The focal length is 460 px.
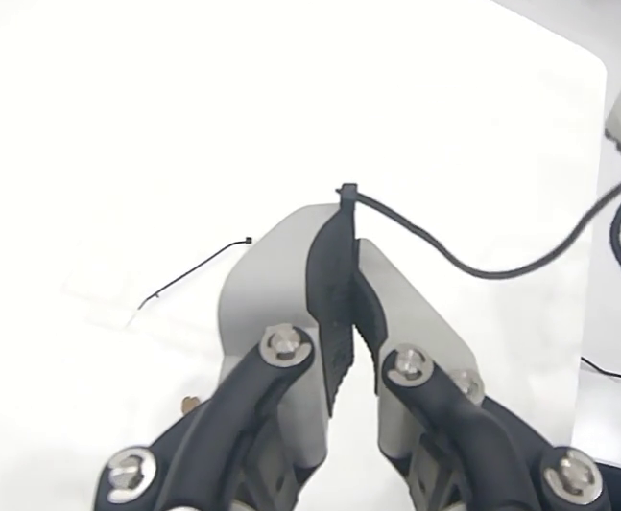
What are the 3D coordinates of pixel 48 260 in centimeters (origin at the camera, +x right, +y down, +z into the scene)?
(-16.9, 0.3, 30.6)

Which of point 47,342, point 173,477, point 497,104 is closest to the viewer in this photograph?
point 173,477

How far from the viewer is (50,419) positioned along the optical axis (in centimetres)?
26.6

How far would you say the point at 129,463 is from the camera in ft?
0.26

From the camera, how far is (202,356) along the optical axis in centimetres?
29.6

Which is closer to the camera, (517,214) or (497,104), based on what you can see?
(517,214)

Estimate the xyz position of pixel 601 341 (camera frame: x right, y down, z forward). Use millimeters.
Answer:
(756, 227, 1133)

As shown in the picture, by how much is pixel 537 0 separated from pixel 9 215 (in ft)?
6.96

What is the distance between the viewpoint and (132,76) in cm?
38.8

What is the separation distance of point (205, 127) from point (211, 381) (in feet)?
0.67

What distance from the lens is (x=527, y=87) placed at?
0.48 meters

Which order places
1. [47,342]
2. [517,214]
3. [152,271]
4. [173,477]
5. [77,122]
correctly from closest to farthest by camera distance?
[173,477]
[47,342]
[152,271]
[77,122]
[517,214]

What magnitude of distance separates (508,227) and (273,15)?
31.1 cm

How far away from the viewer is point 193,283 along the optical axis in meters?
0.32

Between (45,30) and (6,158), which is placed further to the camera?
(45,30)

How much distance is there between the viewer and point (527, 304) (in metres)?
0.35

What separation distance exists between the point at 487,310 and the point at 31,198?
33.9 centimetres

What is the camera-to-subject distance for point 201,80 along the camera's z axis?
0.40 meters

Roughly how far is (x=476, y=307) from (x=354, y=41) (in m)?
0.30

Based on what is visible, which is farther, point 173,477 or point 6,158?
point 6,158

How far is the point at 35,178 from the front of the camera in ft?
1.08

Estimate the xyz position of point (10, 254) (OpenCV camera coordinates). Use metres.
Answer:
(-0.193, -0.001, 0.304)

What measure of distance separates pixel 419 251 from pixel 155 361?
0.679 ft
